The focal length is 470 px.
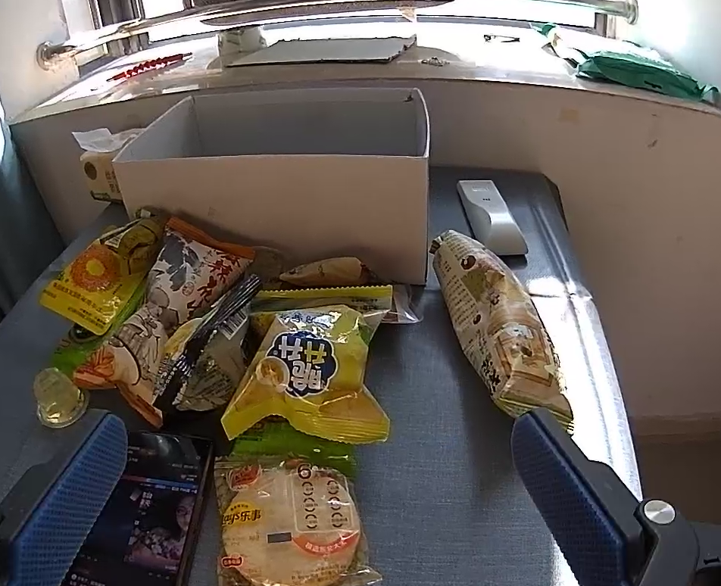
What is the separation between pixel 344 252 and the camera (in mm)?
406

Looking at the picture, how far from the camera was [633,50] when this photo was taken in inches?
25.00

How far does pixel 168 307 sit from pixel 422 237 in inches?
8.21

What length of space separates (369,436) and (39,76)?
97.3 cm

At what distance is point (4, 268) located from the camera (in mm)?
653

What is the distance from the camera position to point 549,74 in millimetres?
557

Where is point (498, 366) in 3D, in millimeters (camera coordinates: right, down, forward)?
(85, 44, 274)

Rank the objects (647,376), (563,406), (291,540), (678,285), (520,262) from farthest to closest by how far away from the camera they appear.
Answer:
1. (647,376)
2. (678,285)
3. (520,262)
4. (563,406)
5. (291,540)

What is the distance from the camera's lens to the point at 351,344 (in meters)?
0.269

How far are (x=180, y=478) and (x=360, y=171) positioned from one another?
257mm

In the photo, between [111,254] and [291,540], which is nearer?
[291,540]

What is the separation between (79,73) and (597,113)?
1080 millimetres

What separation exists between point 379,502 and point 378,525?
1.6 centimetres

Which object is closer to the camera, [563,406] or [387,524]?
[387,524]

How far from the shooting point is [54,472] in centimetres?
7.3

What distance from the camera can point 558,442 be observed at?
92 mm

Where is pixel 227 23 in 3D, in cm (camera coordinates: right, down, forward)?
(-29.7, -63.1, 92.3)

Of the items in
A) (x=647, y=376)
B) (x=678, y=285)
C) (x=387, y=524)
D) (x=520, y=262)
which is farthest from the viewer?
(x=647, y=376)

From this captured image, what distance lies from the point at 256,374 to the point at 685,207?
0.656m

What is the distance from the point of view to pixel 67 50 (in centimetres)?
75.4

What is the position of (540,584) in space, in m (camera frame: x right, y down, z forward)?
(0.103, 0.160, 0.207)

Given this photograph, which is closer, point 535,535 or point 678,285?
point 535,535

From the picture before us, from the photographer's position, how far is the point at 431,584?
0.703 ft
